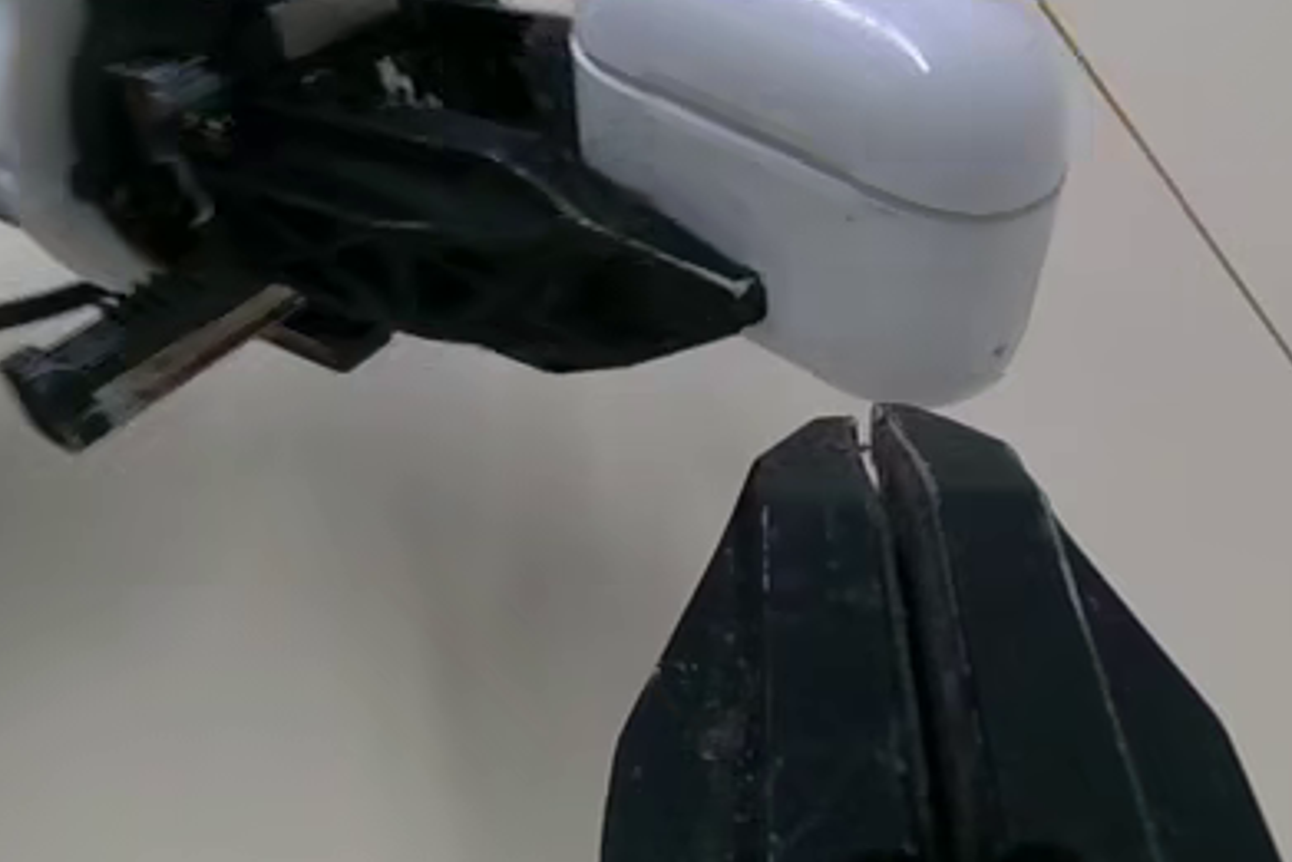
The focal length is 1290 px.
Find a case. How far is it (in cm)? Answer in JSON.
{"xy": [811, 143], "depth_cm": 11.1}
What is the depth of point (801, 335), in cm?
12.3
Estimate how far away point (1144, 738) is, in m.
0.064
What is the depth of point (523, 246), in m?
0.131
